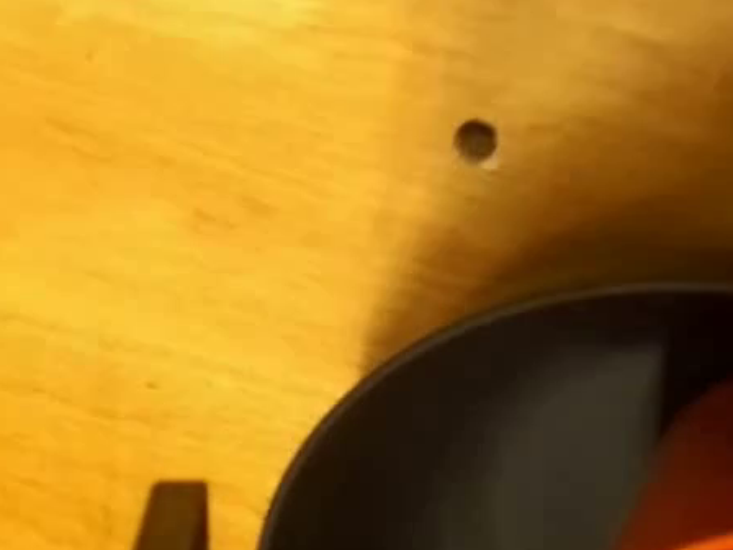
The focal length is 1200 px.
### How much distance lies between the point at (282, 189) and the bowl at (457, 524), point to point? Use centimetres. Round it.
9 centimeters.

### Estimate depth: the point at (211, 241). Use centimetres. Round it.
29 centimeters.

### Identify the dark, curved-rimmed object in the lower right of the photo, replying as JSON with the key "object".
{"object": "black bowl or pan"}

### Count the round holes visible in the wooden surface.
one hole

### how far away is the bowl at (457, 524) from the camera in this shot
Use centimetres. Round it.
28 centimeters.

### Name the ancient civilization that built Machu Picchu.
the Inca

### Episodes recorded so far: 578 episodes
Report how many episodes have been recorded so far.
So far, 578 episodes have been recorded.

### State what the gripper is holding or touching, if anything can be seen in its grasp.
nothing visible

